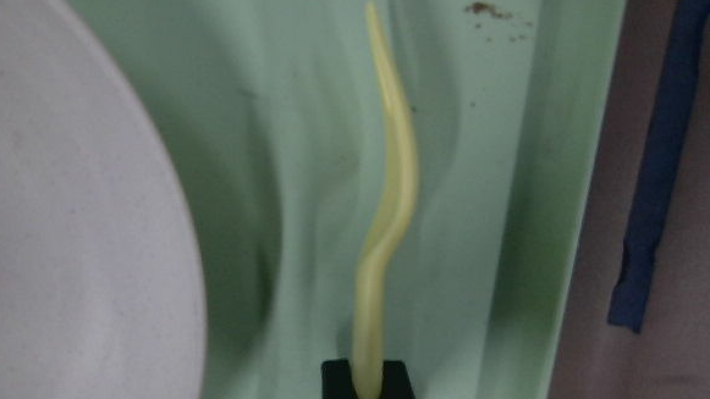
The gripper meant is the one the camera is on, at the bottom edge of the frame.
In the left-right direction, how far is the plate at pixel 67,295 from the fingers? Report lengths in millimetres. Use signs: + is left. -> +81
